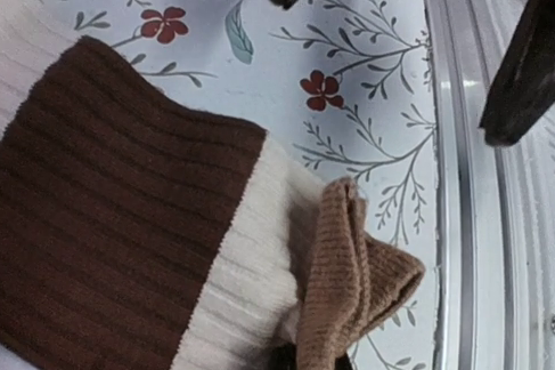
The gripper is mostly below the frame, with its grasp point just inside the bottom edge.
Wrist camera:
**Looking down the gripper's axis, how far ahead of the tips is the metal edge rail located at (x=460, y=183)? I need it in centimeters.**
8.1

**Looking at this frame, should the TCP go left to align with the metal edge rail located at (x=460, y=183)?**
no

